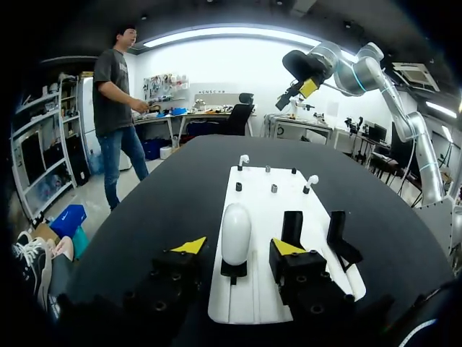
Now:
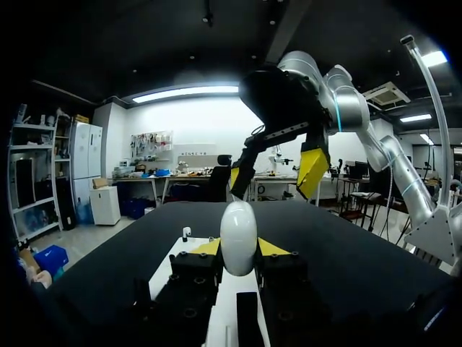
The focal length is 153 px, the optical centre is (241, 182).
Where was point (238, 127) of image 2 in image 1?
[261, 67]
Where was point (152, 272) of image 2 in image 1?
[216, 204]
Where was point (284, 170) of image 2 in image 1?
[304, 115]
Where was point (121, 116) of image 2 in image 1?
[131, 62]
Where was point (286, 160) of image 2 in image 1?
[308, 106]
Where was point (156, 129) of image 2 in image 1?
[170, 71]
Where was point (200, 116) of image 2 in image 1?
[219, 55]
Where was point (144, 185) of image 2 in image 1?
[159, 125]
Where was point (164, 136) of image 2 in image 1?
[179, 75]
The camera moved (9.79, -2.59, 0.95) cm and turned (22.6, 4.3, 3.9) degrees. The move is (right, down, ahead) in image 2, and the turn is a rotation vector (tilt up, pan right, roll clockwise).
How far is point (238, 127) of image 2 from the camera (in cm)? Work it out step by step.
Same point in image 1: (261, 67)
Lens distortion: too large to triangulate
Depth by eye ≈ 303.4 cm
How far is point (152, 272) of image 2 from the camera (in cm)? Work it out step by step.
Same point in image 1: (216, 204)
Lens distortion: too large to triangulate
Depth by eye ≈ 19.0 cm
